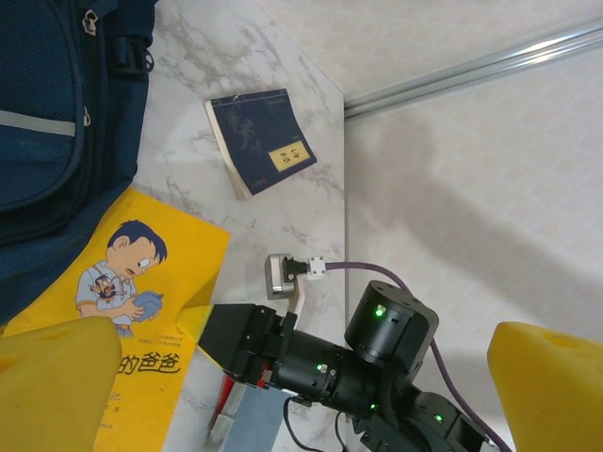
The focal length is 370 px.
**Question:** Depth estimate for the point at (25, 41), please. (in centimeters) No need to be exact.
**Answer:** It's about 24 centimeters away.

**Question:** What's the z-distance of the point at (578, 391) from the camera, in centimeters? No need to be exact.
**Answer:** Roughly 6 centimeters.

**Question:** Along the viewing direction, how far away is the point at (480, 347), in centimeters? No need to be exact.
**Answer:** It's 59 centimeters away.

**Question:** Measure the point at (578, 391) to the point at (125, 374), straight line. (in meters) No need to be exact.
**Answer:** I'd say 0.32 meters.

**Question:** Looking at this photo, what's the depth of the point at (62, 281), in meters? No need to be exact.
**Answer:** 0.29 meters, roughly.

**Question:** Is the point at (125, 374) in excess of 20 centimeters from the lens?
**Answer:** Yes

